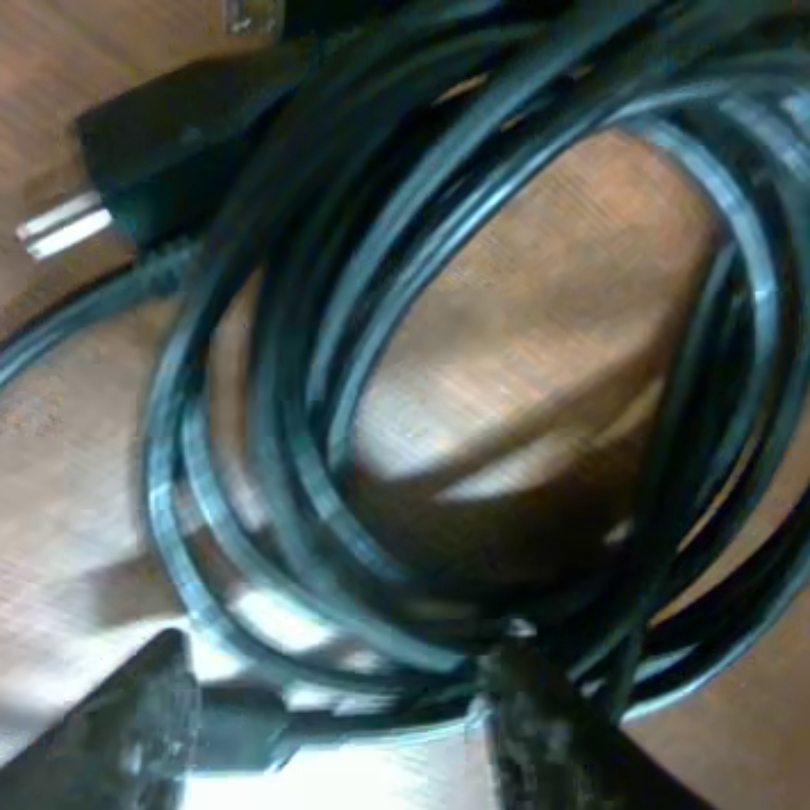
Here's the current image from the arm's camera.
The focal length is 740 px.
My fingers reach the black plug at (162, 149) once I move 24 mm left, 61 mm up and 29 mm forward.
